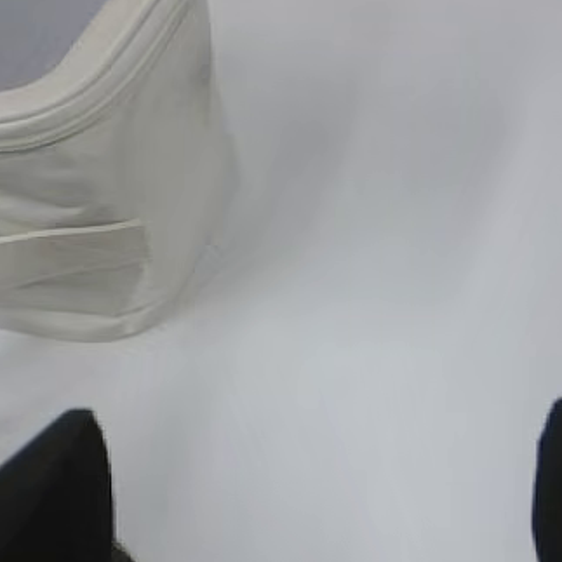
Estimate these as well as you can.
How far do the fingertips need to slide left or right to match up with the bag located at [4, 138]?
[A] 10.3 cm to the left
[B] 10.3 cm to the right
[A]

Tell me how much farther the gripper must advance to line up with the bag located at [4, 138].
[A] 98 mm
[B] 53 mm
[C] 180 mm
[C]

